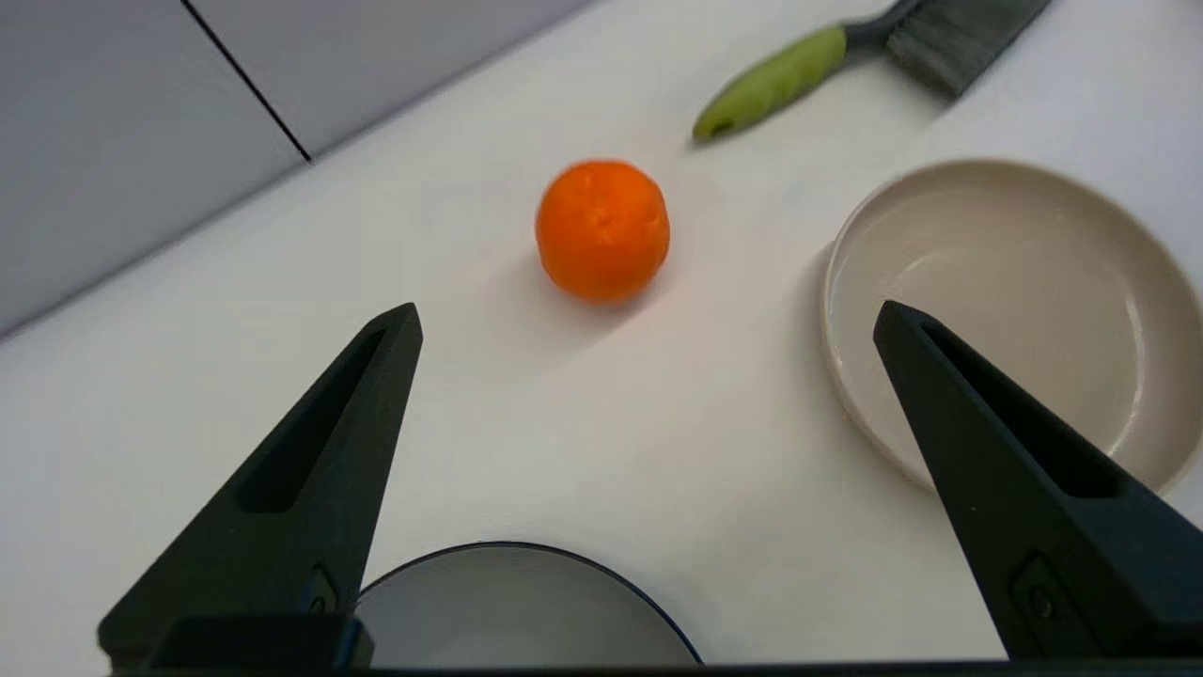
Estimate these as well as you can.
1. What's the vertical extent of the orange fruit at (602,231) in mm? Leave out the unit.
74
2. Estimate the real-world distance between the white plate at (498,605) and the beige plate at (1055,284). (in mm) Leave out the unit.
375
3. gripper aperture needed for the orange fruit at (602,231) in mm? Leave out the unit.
70
